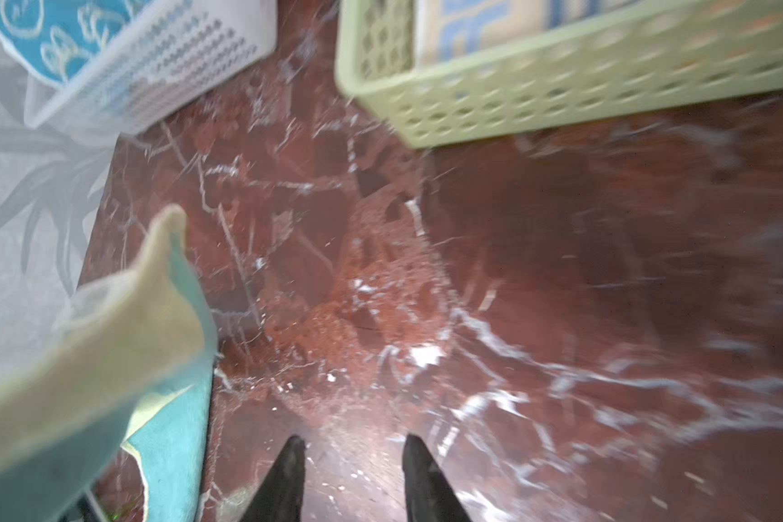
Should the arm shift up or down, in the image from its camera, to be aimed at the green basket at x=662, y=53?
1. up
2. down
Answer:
1
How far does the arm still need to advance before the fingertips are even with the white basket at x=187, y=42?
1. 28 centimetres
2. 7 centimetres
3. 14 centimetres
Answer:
1
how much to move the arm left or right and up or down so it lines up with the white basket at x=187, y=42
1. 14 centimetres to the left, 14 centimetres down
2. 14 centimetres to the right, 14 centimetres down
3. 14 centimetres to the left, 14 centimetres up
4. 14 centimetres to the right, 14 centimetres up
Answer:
3
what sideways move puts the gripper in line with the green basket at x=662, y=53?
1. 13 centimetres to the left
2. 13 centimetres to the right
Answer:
2
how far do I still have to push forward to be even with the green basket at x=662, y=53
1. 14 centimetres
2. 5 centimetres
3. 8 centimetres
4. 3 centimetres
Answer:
3
